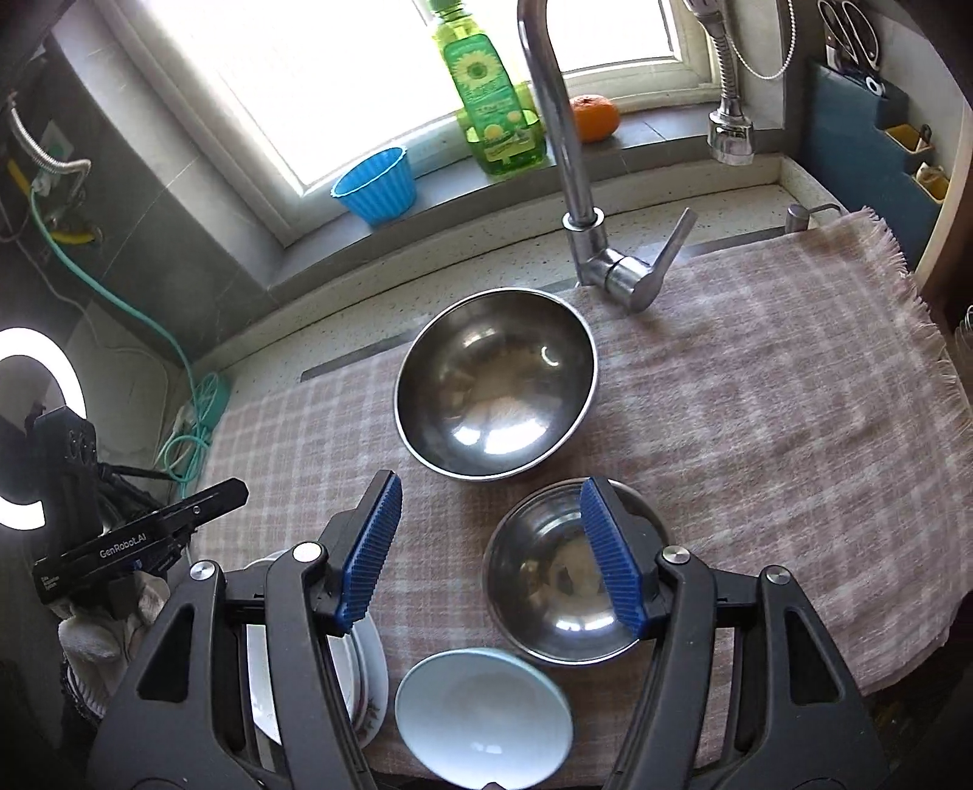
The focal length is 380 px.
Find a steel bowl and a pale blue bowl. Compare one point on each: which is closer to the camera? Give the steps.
Steel bowl: pixel (498, 380), depth ≈ 27.9 cm
Pale blue bowl: pixel (376, 188), depth ≈ 38.9 cm
Depths: 27.9 < 38.9
Closer: steel bowl
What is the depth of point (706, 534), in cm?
20.9
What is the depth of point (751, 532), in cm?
19.6
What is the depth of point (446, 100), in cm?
41.7
